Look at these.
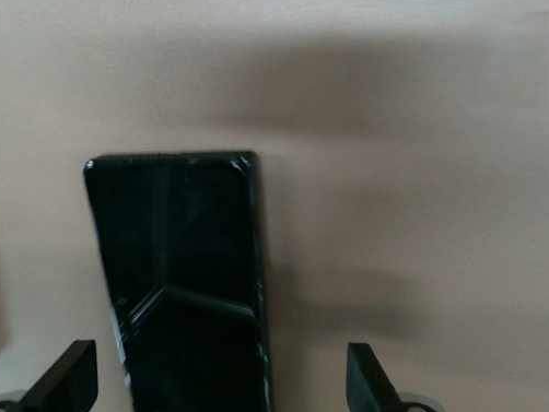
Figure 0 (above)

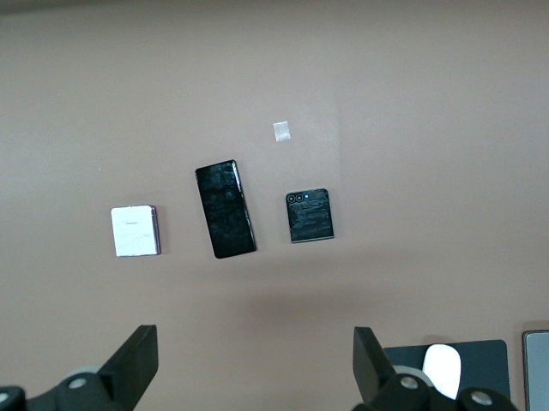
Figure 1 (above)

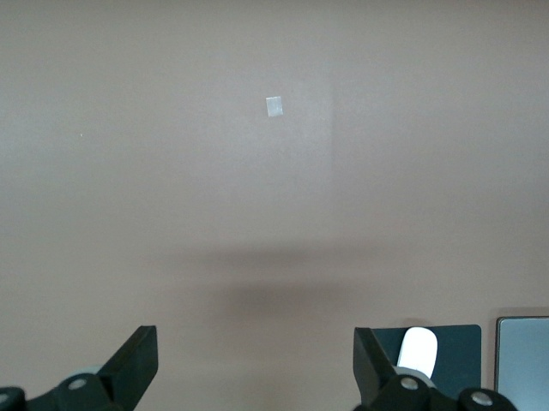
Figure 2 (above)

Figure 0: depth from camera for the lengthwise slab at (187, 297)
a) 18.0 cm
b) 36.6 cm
a)
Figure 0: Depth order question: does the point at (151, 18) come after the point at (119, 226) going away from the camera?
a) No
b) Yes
a)
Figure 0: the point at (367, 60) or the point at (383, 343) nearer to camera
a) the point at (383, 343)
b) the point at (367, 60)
b)
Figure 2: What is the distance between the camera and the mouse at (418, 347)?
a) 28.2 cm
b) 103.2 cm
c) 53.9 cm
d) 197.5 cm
c)
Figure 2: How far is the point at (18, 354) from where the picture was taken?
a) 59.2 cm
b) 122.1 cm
a)
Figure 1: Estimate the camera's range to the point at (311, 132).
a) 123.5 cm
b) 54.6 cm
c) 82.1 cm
b)
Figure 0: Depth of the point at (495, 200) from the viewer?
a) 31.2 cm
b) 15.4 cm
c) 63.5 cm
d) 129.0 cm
b)
